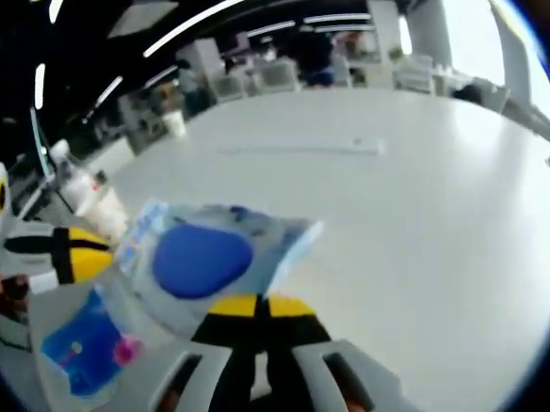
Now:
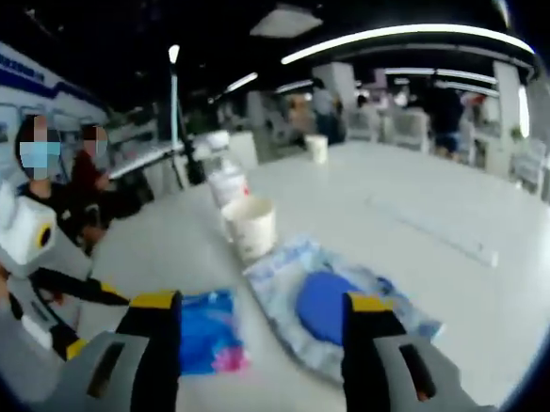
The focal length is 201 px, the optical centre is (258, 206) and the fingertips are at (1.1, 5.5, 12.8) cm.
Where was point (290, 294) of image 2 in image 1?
[149, 263]
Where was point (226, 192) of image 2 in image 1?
[78, 195]
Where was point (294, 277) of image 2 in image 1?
[151, 244]
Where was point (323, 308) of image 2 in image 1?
[178, 263]
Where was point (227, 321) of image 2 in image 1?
[104, 314]
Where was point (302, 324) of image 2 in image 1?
[163, 289]
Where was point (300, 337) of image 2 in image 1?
[164, 301]
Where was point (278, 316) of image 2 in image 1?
[141, 289]
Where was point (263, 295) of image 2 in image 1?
[128, 274]
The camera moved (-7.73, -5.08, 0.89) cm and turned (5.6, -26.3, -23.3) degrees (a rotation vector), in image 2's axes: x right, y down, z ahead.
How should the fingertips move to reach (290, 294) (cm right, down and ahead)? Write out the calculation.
In image 1: (149, 263)
Lens distortion: too large to triangulate
Depth ≈ 20.2 cm
Right of the camera ≈ 3.5 cm
Down from the camera ≈ 9.7 cm
From the fingertips = (right, down, depth) - fingertips = (3.5, 9.7, 20.2) - (1.1, 5.5, 12.8) = (2.4, 4.2, 7.4) cm
Would the fingertips close on that exact spot? no
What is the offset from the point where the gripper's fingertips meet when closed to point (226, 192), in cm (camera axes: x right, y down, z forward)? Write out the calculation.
In image 1: (78, 195)
Lens distortion: too large to triangulate
Depth ≈ 28.6 cm
Right of the camera = (x - centre x) · depth / focal length = (226 - 258) · 28.6 / 201 = -4.6 cm
Down from the camera = (y - centre y) · depth / focal length = (192 - 206) · 28.6 / 201 = -2.0 cm
From the fingertips = (right, down, depth) - fingertips = (-4.6, -2.0, 28.6) - (1.1, 5.5, 12.8) = (-5.7, -7.5, 15.8) cm
Would the fingertips close on that exact spot? no
